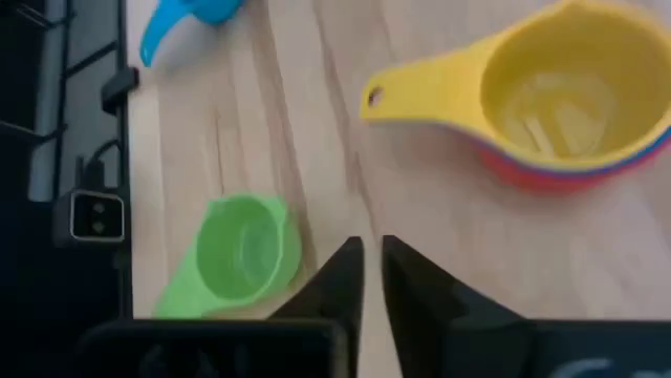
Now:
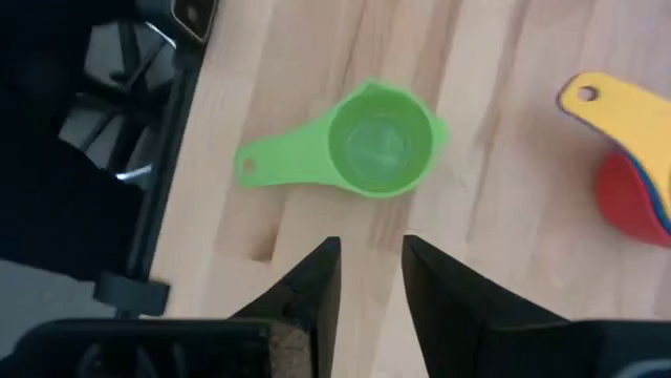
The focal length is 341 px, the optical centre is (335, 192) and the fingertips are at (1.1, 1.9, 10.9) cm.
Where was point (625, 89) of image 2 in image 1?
[401, 73]
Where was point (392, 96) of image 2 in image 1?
[235, 202]
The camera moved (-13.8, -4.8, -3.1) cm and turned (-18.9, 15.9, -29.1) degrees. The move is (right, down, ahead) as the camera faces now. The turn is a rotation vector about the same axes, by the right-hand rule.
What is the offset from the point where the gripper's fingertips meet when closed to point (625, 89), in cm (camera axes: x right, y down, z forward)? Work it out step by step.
Same point in image 1: (401, 73)
Lens distortion: small
Without the rotation = (401, 73) rotated by (18.9, -15.9, 29.1) degrees = (398, -29)
Disparity in x = 398 - 625 = -227 px
Pixels from centre = 398 - 335 = 63 px
Depth = (focal length * move right - pixels from centre * move ahead) / disparity = (341 * (-13.8) - 63 * (-3.1)) / (-227) = (-4705.8 - (-195.3)) / (-227) = -4510.5 / (-227) = 19.9 cm
Right of the camera ~ 17.1 cm
Down from the camera ~ -6.1 cm
Offset = (right, down, depth) - fingertips = (17.1, -6.1, 19.9) - (1.1, 1.9, 10.9) = (16.0, -8.0, 9.0) cm
Would the fingertips close on that exact spot? no
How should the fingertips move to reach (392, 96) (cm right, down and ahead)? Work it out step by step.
Same point in image 1: (235, 202)
Lens distortion: small
Without the rotation = (235, 202) rotated by (18.9, -15.9, 29.1) degrees = (153, -6)
Disparity in x = 153 - 392 = -239 px
Pixels from centre = 153 - 335 = -182 px
Depth = (focal length * move right - pixels from centre * move ahead) / disparity = (341 * (-13.8) - (-182) * (-3.1)) / (-239) = (-4705.8 - 564.2) / (-239) = -5270 / (-239) = 22.1 cm
Right of the camera = (x - centre x) * depth / focal length = (392 - 335) * 22.1 / 341 = 3.7 cm
Down from the camera = (y - centre y) * depth / focal length = (96 - 192) * 22.1 / 341 = -6.2 cm
Offset = (right, down, depth) - fingertips = (3.7, -6.2, 22.1) - (1.1, 1.9, 10.9) = (2.6, -8.1, 11.2) cm
Would the fingertips close on that exact spot? no
